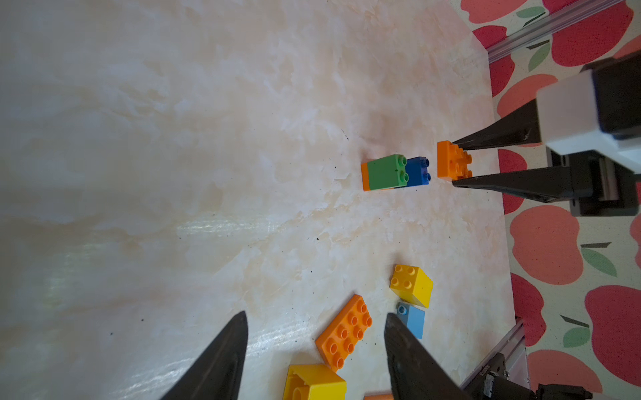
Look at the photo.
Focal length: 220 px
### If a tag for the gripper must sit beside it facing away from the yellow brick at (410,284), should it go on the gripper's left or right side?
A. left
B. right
A.

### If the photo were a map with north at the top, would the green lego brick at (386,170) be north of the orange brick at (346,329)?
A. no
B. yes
B.

